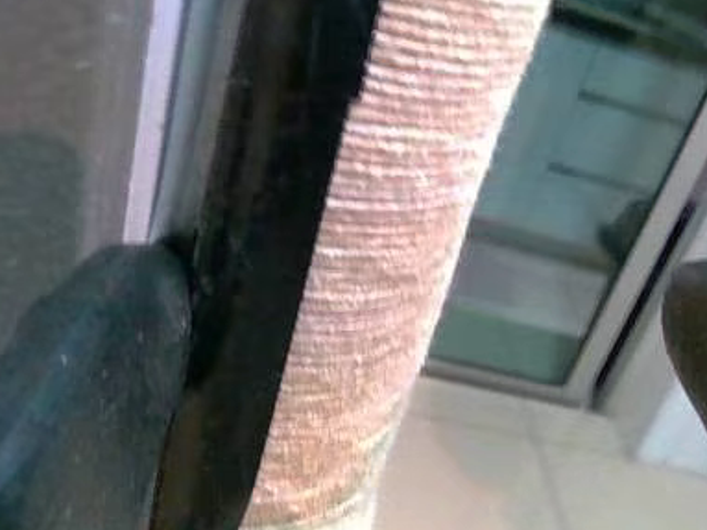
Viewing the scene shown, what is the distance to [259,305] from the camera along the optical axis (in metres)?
0.093

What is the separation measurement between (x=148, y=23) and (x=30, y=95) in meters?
0.018

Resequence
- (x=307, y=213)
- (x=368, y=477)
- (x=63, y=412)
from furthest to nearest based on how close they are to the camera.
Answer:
(x=368, y=477), (x=307, y=213), (x=63, y=412)

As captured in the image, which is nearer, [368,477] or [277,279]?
[277,279]

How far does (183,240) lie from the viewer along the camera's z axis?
0.325ft

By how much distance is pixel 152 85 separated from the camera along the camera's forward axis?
0.090m

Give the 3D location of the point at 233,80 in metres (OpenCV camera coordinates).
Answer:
(-0.013, -0.020, 0.080)

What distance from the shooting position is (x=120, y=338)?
0.076 meters

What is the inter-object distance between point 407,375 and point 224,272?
0.118 ft

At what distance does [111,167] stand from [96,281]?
2.2cm

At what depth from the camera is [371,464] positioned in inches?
4.78

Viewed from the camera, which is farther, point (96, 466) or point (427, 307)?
point (427, 307)

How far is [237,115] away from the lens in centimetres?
8.1

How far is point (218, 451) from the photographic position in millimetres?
101

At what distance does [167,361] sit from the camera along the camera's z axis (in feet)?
0.289

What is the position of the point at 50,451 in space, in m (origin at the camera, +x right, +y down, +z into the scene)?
(-0.024, 0.015, 0.063)

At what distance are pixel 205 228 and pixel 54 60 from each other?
0.090 ft

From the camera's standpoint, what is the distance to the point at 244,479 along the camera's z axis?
102mm

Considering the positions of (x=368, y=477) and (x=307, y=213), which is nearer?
(x=307, y=213)

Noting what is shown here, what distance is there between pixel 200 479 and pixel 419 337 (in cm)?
3.6

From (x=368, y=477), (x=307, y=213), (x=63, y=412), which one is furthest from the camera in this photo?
(x=368, y=477)

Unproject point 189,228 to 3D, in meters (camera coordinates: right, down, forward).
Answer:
(-0.021, -0.005, 0.097)

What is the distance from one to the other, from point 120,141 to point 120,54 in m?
0.011
